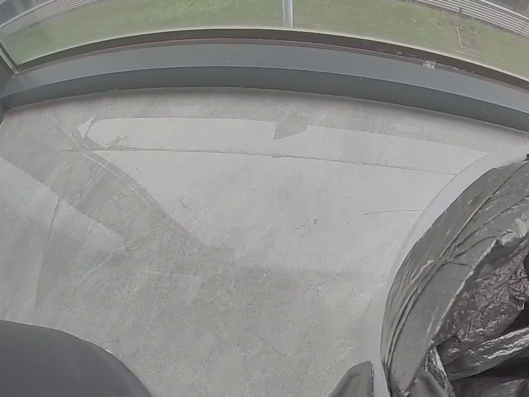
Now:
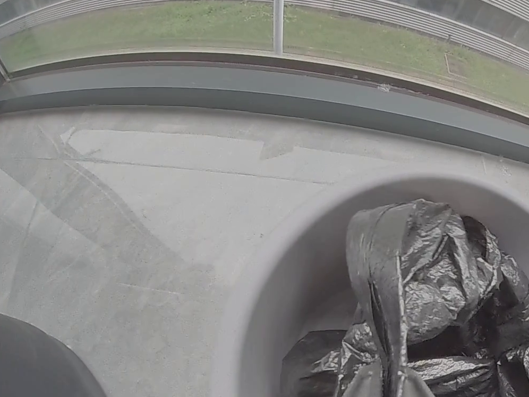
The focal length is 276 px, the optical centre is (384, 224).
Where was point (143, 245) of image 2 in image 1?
[185, 237]
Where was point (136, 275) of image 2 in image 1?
[180, 269]
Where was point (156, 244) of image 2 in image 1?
[199, 235]
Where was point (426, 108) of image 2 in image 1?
[471, 86]
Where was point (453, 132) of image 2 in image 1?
[498, 111]
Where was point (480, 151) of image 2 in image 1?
[522, 130]
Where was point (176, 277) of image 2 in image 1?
[225, 269]
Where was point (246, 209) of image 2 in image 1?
[295, 193]
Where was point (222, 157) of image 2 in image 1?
[263, 139]
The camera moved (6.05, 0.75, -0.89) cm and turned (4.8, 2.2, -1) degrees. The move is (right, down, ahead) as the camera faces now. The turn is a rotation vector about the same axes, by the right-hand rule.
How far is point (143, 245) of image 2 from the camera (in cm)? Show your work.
Match in image 1: (185, 237)
Lens distortion: too large to triangulate
Depth by eye ~ 29.0 cm
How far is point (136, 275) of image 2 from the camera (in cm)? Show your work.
Match in image 1: (180, 269)
Lens distortion: too large to triangulate
Depth by eye ~ 27.4 cm
